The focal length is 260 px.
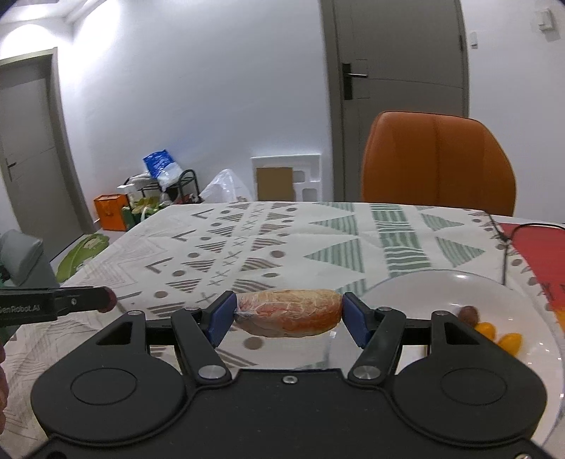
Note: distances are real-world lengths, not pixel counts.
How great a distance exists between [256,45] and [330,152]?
84.0cm

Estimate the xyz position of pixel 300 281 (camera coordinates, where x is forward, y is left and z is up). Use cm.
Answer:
(28.9, -1.1, -5.3)

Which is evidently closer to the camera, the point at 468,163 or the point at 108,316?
the point at 108,316

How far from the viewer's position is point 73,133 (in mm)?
1769

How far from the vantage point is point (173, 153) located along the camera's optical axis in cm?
179.5

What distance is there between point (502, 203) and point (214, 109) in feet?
5.484

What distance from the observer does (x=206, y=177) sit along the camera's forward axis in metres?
1.831

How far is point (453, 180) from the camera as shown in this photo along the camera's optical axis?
621mm

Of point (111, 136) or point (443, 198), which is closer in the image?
point (443, 198)

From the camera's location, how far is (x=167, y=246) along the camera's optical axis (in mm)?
390

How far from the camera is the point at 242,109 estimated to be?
60.83 inches

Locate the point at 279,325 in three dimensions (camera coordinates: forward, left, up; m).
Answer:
(0.120, 0.005, -0.044)

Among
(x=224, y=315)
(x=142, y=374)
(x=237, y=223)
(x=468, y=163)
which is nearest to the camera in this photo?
(x=142, y=374)

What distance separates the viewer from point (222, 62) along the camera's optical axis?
1401mm

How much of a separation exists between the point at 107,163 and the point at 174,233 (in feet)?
7.366

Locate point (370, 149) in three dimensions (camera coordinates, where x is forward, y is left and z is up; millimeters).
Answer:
(595, -195, 202)

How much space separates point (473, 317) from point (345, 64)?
1.526 meters

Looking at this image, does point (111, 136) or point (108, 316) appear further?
point (111, 136)

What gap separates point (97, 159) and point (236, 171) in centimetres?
150.9

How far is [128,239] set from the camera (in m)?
0.425

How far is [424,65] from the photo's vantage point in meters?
1.163

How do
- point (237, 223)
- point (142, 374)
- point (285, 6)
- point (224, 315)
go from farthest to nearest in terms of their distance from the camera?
point (285, 6) → point (237, 223) → point (224, 315) → point (142, 374)

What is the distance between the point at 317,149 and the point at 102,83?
77.23 inches
